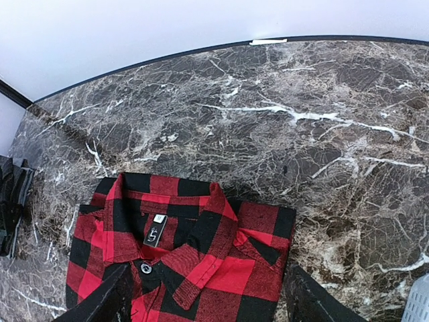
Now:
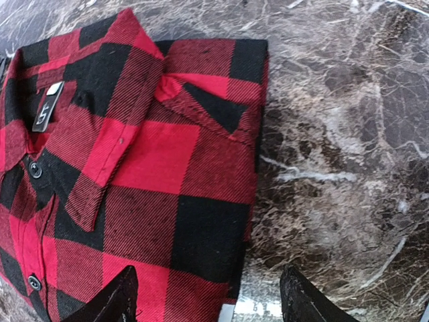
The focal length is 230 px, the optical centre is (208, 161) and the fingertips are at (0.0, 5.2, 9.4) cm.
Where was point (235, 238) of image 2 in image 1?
[269, 317]
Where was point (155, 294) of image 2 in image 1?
out of view
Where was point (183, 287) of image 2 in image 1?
out of view
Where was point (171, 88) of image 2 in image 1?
[241, 239]
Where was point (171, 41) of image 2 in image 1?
[239, 202]
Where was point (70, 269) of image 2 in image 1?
out of view
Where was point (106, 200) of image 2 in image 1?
[200, 294]
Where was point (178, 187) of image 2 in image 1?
[242, 291]
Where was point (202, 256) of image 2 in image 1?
out of view
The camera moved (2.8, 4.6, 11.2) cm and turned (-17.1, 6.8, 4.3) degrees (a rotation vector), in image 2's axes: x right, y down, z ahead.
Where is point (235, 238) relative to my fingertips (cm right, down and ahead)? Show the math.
Same point in image 1: (269, 317)
Lens distortion: too large to triangulate
Depth by eye ≈ 10.1 cm
Right of the camera = (x − centre x) × depth / focal length = (235 − 208) × 10.1 / 230 = 1.2 cm
Down from the camera = (y − centre y) × depth / focal length = (238 − 161) × 10.1 / 230 = 3.4 cm
From the fingertips = (right, down, depth) − fingertips = (1.2, 3.4, 10.1) − (0.0, 5.2, 9.4) = (1.2, -1.8, 0.7) cm
Between the fingers? maybe
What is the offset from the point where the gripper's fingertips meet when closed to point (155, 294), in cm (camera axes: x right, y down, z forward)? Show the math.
Same point in image 1: out of view, so can't triangulate
Depth by eye ≈ 10.2 cm
Right of the camera ≈ -2.7 cm
Down from the camera ≈ 6.8 cm
From the fingertips = (right, down, depth) − fingertips = (-2.7, 6.8, 10.2) − (0.0, 5.2, 9.4) = (-2.7, 1.6, 0.8) cm
Between the fingers? maybe
